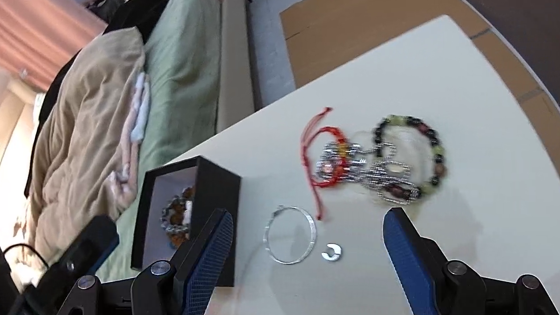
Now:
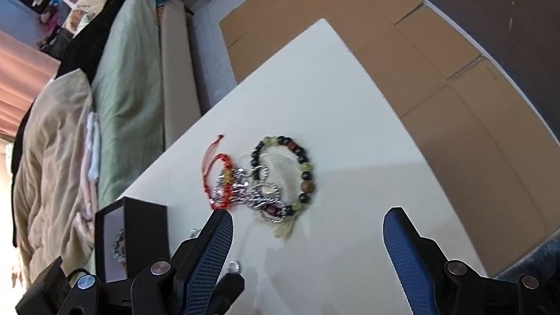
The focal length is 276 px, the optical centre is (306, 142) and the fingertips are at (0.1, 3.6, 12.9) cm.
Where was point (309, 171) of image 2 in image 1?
[442, 155]
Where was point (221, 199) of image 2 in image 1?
[328, 174]
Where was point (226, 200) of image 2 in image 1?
[336, 176]
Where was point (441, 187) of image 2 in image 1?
out of view
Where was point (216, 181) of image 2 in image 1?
[320, 155]
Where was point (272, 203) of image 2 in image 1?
[399, 182]
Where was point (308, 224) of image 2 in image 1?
[435, 209]
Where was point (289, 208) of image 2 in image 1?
[419, 190]
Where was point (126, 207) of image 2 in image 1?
[200, 167]
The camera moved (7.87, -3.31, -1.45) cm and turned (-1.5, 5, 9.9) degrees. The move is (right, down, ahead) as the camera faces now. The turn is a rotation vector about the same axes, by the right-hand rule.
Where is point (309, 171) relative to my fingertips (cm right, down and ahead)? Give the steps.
Match in image 1: (442, 155)
Lens distortion: too large to triangulate
Depth ≈ 20.4 cm
Right of the camera = (x - centre x) * depth / focal length = (309 - 306) * 20.4 / 276 = 0.2 cm
Down from the camera = (y - centre y) * depth / focal length = (171 - 142) * 20.4 / 276 = 2.1 cm
Offset = (right, down, depth) - fingertips = (0.2, 2.1, 20.4) - (0.1, 3.6, 12.9) = (0.1, -1.5, 7.5) cm
Would the fingertips close on that exact spot? no
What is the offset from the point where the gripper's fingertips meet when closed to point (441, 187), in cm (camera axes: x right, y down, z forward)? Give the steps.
Match in image 1: out of view, so can't triangulate
Depth ≈ 15.4 cm
Right of the camera ≈ 8.4 cm
Down from the camera ≈ 2.8 cm
Offset = (right, down, depth) - fingertips = (8.4, 2.8, 15.4) - (0.1, 3.6, 12.9) = (8.3, -0.8, 2.5) cm
Would the fingertips close on that exact spot? no
